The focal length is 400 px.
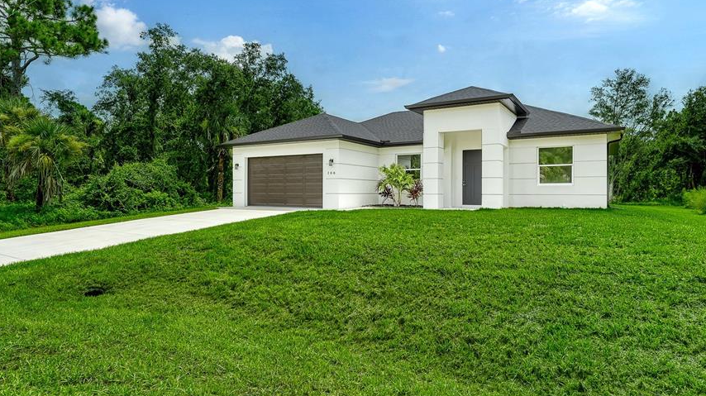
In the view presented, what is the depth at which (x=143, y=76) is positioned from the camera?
965 inches

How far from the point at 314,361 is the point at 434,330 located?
1338 millimetres

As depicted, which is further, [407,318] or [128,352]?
[407,318]

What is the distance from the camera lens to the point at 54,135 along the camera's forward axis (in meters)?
13.4

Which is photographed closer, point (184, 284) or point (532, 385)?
point (532, 385)

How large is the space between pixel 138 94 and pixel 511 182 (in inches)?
913

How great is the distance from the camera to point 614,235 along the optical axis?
22.5ft

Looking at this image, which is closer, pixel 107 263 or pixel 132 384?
pixel 132 384

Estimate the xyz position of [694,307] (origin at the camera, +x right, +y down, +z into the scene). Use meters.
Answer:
(3.67, 1.17, 4.25)

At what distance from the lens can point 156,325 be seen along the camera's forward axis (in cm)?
463

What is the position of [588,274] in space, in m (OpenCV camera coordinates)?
(3.04, 0.98, 5.14)

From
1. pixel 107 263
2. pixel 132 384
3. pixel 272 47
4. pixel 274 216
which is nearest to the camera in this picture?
pixel 132 384

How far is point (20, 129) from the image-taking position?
1409 centimetres

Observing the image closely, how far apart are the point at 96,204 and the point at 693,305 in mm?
17963

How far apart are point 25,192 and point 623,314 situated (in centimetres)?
2197

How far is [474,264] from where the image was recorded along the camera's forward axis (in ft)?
18.7

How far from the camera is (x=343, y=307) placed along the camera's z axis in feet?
16.3

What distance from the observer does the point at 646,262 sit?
17.6 feet

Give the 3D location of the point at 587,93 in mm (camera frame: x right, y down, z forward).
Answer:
(18541, -8312, 31179)

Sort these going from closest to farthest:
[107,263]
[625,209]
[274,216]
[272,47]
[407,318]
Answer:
[407,318] < [107,263] < [274,216] < [625,209] < [272,47]

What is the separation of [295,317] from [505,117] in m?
11.5

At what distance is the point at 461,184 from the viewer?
600 inches

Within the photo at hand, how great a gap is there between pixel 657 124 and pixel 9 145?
121 ft
